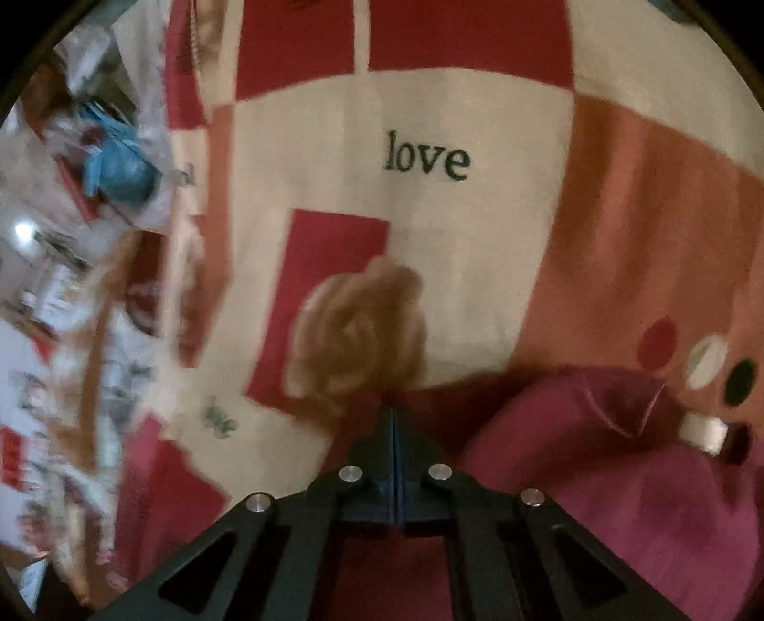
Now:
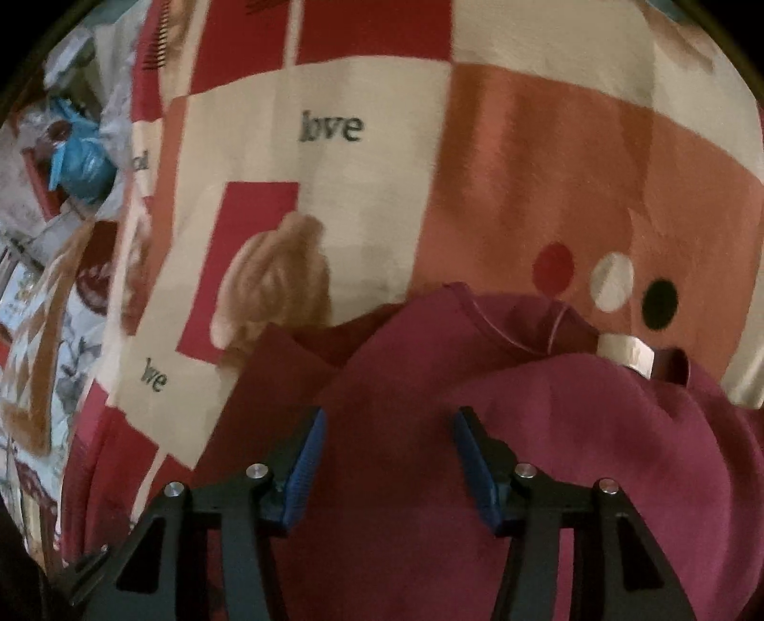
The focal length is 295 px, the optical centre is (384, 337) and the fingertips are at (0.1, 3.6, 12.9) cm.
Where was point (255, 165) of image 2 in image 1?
[326, 192]
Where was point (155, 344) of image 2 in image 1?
[219, 382]
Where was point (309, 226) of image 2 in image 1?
[403, 276]
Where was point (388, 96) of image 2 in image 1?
[499, 126]
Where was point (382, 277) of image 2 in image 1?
[484, 342]
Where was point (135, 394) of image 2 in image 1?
[200, 432]
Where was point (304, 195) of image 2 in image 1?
[396, 237]
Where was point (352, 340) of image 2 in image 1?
[449, 408]
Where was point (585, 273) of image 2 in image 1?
[685, 351]
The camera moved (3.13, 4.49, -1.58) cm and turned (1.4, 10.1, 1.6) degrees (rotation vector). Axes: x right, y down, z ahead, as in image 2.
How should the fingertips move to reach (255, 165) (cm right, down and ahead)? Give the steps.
Same point in image 1: (326, 192)
Lens distortion: too large to triangulate
Depth by eye ≈ 18.9 cm
Right of the camera ≈ -10.3 cm
Down from the camera ≈ -13.7 cm
From the fingertips = (right, down, depth) - fingertips = (-10.3, -13.7, 18.9) - (0.1, 3.6, 12.9) = (-10.4, -17.3, 6.0) cm
Between the fingers? no
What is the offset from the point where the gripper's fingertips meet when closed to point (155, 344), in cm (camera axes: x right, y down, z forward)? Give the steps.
Same point in image 1: (219, 382)
Lens distortion: too large to triangulate
Depth by eye ≈ 22.0 cm
Right of the camera ≈ -21.9 cm
Down from the camera ≈ 0.7 cm
From the fingertips = (right, down, depth) - fingertips = (-21.9, 0.7, 22.0) - (0.1, 3.6, 12.9) = (-22.0, -2.9, 9.1) cm
Between the fingers? no
